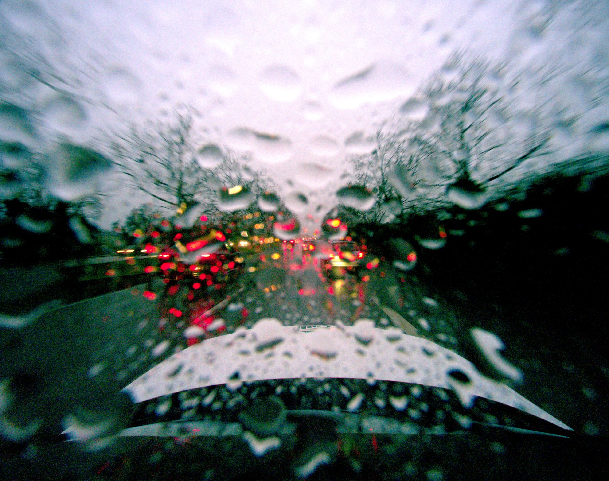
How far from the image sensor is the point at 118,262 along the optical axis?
16.1 metres

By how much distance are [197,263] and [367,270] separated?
632 centimetres

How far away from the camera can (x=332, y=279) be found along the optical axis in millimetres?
9229

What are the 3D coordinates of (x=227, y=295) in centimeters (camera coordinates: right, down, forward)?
(-219, 150, 616)

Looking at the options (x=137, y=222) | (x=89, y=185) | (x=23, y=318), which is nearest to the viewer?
(x=23, y=318)

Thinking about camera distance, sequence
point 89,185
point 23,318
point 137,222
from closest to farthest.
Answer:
point 23,318, point 89,185, point 137,222

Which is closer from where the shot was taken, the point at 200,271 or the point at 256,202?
the point at 200,271

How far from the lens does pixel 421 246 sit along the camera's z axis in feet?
60.5

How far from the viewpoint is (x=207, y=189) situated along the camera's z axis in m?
17.2

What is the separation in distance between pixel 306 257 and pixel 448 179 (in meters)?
14.8

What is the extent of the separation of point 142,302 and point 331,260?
6.44 metres

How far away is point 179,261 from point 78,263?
1084cm

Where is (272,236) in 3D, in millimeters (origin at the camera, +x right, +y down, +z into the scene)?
(-8046, -634, 50605)

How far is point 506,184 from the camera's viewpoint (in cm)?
1122

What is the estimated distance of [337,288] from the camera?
927 cm

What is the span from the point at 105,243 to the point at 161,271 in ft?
246

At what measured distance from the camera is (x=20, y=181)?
97.5ft

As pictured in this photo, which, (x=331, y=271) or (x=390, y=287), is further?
(x=331, y=271)

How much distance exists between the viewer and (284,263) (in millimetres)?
50644

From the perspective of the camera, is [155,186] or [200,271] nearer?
[200,271]

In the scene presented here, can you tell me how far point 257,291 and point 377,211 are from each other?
29.1 meters

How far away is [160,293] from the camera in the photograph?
628 centimetres

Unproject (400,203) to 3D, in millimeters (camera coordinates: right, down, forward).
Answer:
(10130, -3939, 25285)
